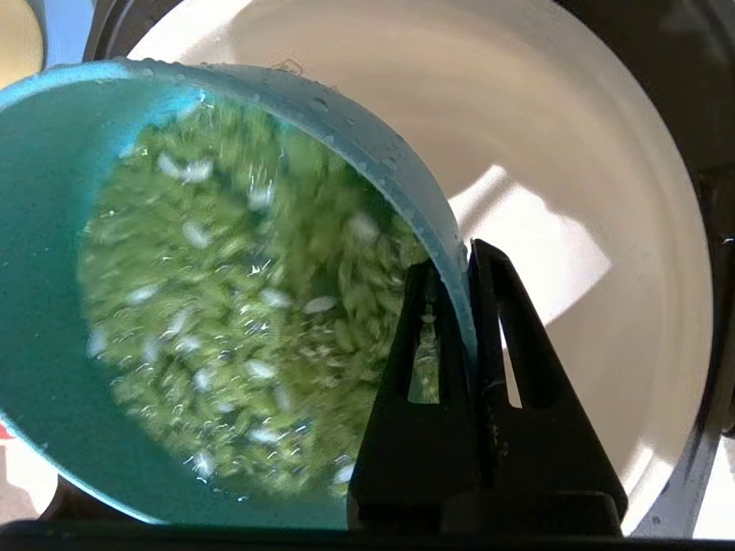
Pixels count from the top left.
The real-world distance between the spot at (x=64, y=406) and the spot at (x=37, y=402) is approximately 8 mm.
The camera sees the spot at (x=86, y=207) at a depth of 168 mm.
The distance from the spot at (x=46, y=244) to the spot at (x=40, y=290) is 16 mm.
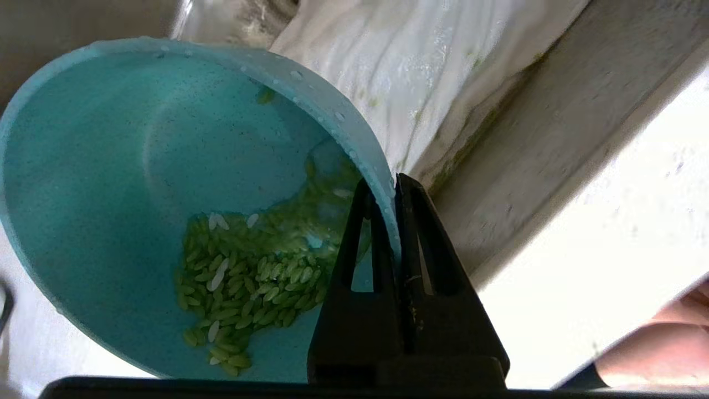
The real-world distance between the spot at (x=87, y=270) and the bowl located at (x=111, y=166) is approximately 45 mm.
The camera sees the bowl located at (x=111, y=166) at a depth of 151 mm.
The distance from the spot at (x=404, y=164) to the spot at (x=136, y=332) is 335 mm.
